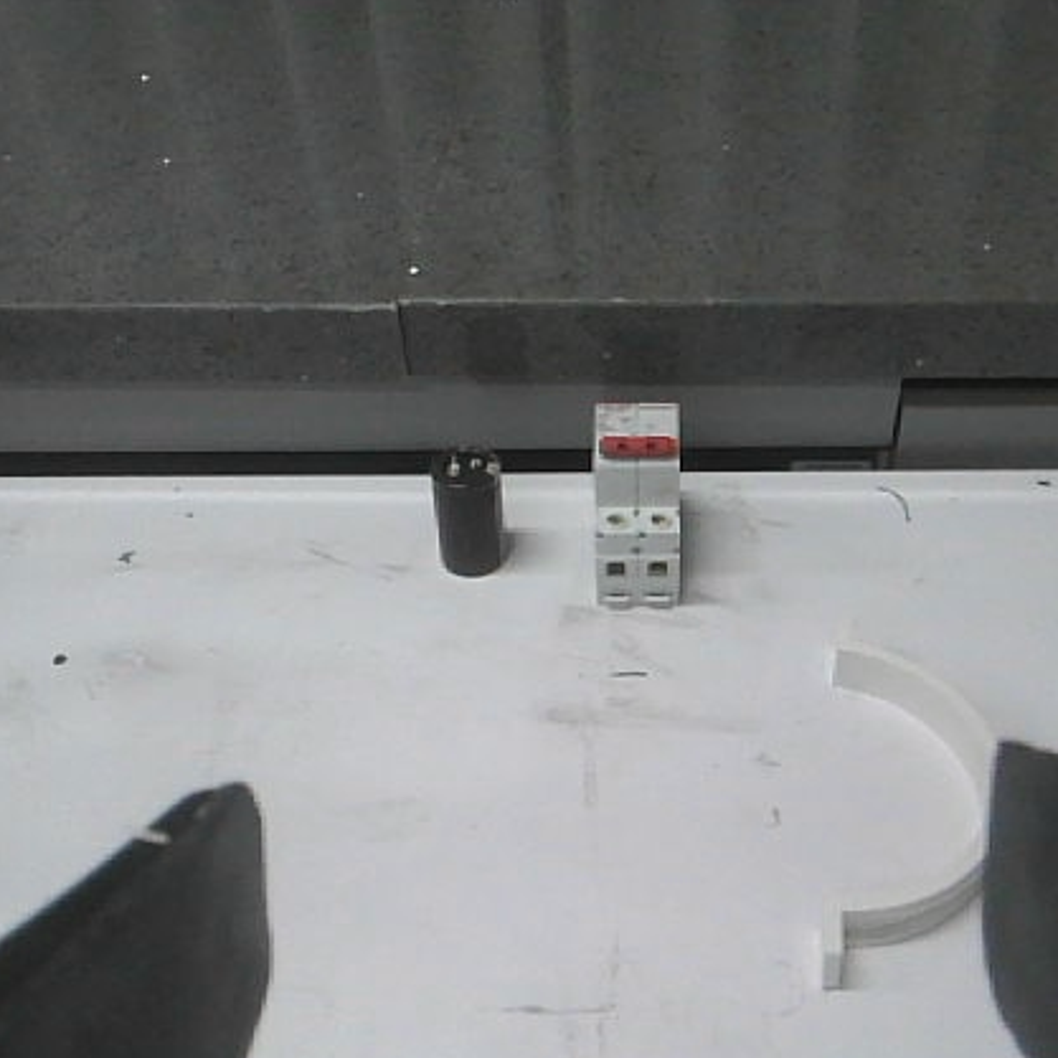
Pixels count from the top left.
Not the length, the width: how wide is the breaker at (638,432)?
About 3.3 cm.
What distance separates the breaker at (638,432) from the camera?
About 50.9 cm.
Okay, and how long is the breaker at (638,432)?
About 8.3 cm.
